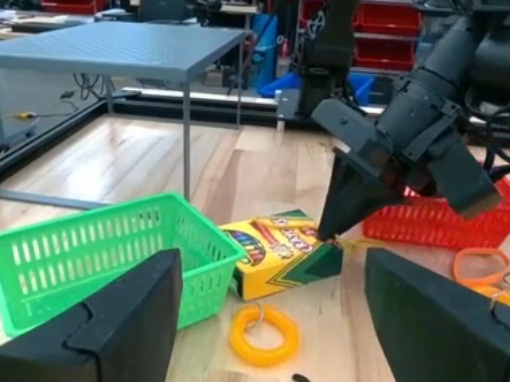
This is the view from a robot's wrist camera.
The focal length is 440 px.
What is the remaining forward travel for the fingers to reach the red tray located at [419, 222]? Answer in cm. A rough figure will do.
28cm
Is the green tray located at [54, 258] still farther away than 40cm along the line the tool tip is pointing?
No
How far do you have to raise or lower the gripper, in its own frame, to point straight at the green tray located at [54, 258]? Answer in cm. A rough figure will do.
Down: 10cm
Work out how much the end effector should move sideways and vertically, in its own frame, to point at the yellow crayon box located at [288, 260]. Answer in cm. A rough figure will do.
Right: 3cm and down: 11cm
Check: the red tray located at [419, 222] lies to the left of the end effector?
No
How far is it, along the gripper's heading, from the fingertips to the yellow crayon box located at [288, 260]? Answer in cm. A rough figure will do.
21cm
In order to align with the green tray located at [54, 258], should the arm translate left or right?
Left
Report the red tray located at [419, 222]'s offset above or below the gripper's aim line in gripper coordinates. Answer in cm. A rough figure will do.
Down: 11cm
